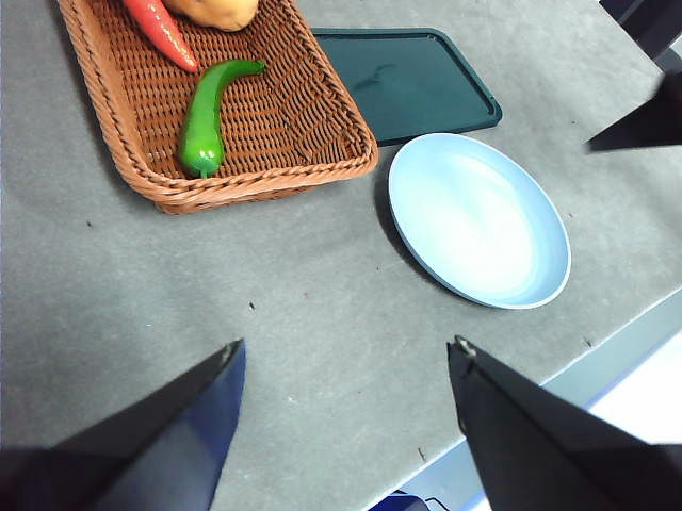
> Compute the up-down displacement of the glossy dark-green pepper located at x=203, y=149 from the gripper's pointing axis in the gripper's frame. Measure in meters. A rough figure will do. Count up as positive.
0.02
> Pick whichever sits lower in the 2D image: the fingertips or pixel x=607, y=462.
pixel x=607, y=462
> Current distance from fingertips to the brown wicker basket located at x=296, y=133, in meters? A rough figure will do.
0.33
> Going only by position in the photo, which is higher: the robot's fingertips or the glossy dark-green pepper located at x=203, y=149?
the glossy dark-green pepper located at x=203, y=149
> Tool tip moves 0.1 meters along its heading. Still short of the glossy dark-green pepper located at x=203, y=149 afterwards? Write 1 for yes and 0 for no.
1
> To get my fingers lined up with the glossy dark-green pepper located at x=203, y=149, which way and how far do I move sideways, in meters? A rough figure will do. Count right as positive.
-0.10
